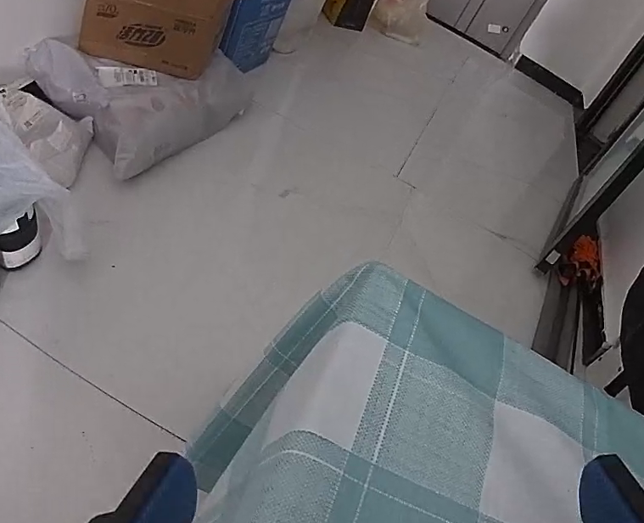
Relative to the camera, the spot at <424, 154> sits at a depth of 129.9cm.
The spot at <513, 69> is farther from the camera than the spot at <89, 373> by 152.3cm.
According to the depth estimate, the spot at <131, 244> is 80.0cm from the camera.
